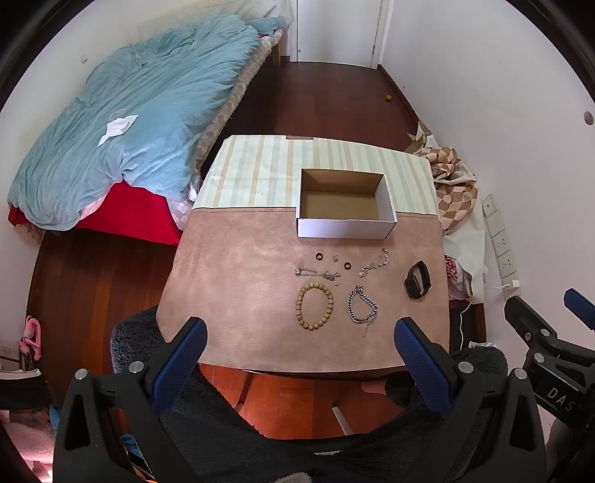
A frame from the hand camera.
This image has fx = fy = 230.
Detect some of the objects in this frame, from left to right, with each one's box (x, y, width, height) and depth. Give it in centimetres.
1. silver necklace: [295, 267, 46, 19], 41.7 cm
2. white cardboard box: [296, 168, 101, 72], 47.9 cm
3. silver necklace: [347, 285, 31, 51], 40.2 cm
4. brown checkered cloth: [405, 121, 73, 113], 77.1 cm

